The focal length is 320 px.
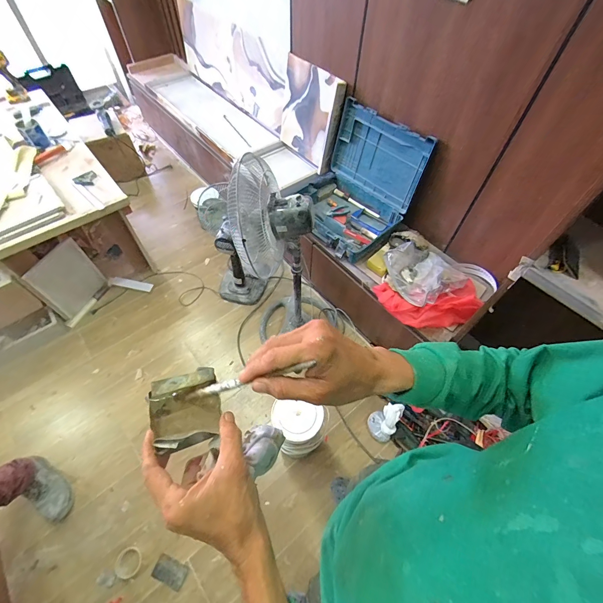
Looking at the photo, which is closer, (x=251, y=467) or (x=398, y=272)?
(x=251, y=467)

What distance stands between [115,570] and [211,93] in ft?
9.135

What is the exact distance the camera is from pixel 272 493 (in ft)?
4.233

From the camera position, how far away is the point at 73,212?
139.4cm

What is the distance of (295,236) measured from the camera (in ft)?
3.737

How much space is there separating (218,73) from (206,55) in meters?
0.139

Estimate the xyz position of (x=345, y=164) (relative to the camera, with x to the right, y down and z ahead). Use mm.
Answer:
(230, -716, 1643)

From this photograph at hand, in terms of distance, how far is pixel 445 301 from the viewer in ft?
4.325

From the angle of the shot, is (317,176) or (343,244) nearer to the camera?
(343,244)

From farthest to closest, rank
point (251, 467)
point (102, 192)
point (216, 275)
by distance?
point (216, 275)
point (102, 192)
point (251, 467)

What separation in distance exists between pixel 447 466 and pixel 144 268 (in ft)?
6.394

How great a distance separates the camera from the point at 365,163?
156.5 cm

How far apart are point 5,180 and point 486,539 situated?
1952mm

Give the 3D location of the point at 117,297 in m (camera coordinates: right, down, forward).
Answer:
(-1.072, -0.022, 1.839)

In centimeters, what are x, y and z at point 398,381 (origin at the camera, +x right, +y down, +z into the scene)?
(9.8, 8.0, 31.5)

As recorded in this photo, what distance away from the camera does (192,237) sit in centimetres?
215.0

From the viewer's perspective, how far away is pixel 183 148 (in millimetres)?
2414

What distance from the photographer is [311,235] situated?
1.564 m

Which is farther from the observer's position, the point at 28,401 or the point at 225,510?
the point at 28,401

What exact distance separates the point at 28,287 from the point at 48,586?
3.899 ft

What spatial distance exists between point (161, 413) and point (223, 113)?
2.415 meters

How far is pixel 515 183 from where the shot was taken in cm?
116.2

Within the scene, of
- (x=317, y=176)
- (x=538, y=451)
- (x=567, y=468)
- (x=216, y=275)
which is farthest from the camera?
(x=216, y=275)
